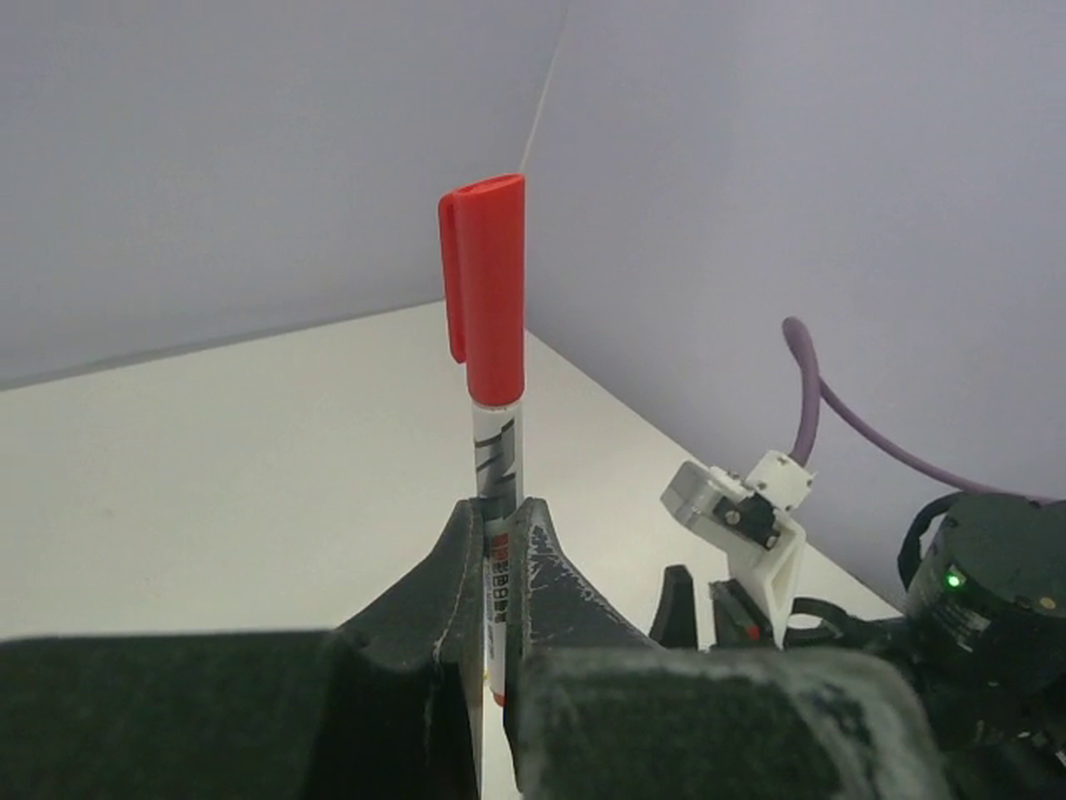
How wide should I open the fingers to get around the red cap seen at (483, 215), in inches?
0.5 inches.
The red cap seen at (483, 215), length end to end, in inches?
1.6 inches.
